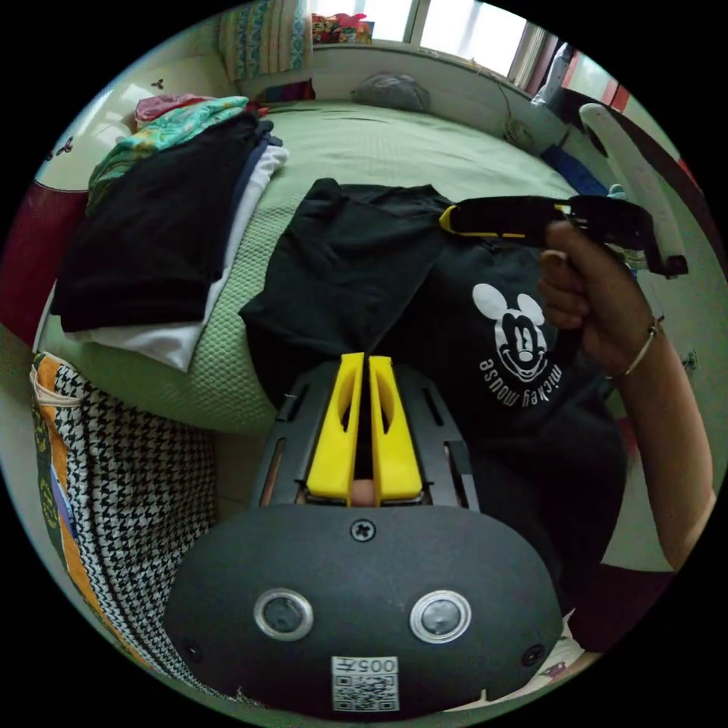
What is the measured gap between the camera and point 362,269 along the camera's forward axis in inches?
8.64

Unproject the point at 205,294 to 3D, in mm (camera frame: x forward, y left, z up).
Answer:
(182, 172, 79)

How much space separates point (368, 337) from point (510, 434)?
0.648 feet

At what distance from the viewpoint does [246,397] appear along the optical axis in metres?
0.201

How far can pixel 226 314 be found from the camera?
0.656 ft

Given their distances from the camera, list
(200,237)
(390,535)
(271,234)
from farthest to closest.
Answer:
(271,234) → (200,237) → (390,535)

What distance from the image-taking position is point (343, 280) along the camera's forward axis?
0.215 meters

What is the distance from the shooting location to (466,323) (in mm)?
213

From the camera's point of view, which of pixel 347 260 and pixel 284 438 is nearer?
pixel 284 438

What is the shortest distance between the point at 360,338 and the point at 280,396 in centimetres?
9.7

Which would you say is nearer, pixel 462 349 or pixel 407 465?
pixel 407 465

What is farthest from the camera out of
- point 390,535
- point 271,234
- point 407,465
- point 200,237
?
point 271,234

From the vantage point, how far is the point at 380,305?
0.698 feet

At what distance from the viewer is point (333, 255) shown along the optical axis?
215 mm

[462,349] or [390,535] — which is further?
[462,349]

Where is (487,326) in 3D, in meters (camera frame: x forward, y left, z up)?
(0.213, -0.135, 0.047)

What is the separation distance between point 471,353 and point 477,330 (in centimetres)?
2.8

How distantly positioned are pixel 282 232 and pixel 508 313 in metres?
0.298

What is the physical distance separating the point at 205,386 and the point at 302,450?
7.71 inches

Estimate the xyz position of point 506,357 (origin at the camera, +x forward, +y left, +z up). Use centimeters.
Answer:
(20.8, -15.7, 1.2)

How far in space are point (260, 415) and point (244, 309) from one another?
0.111m

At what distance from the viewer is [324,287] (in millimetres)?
211

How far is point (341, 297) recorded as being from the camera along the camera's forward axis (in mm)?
211
